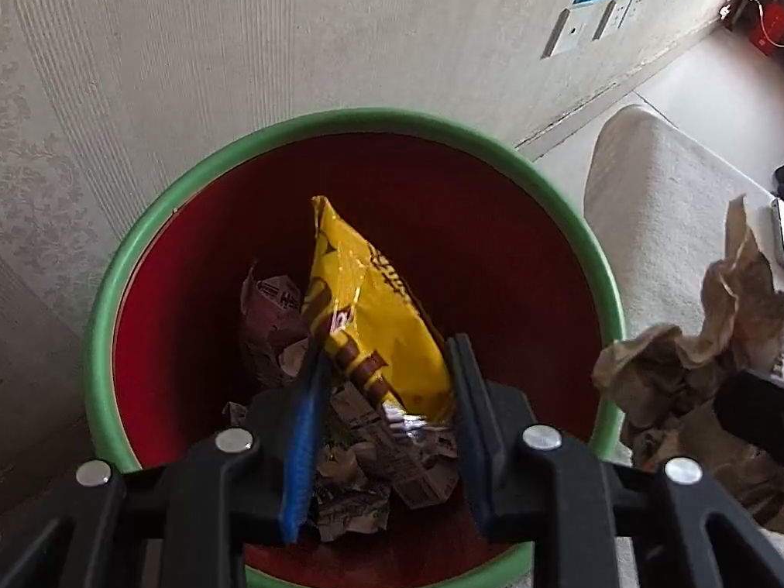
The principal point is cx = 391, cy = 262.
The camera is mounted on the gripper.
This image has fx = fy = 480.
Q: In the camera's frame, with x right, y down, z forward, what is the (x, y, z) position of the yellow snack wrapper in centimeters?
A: (-0.7, 1.9, 11.2)
